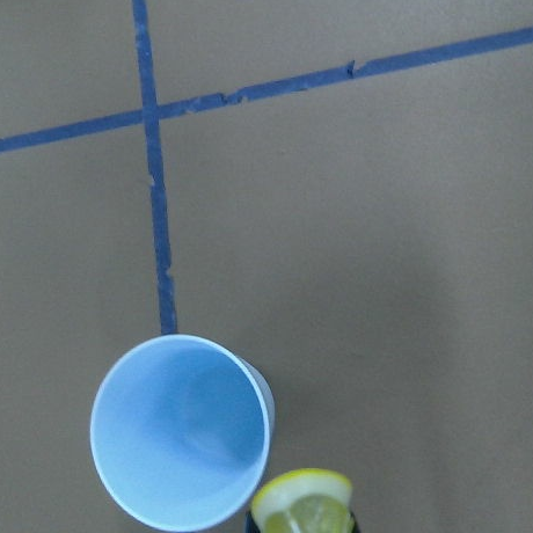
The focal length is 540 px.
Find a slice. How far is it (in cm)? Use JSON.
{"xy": [302, 499], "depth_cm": 14.3}
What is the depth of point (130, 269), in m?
0.328
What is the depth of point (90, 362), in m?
0.323
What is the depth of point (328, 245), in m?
0.307
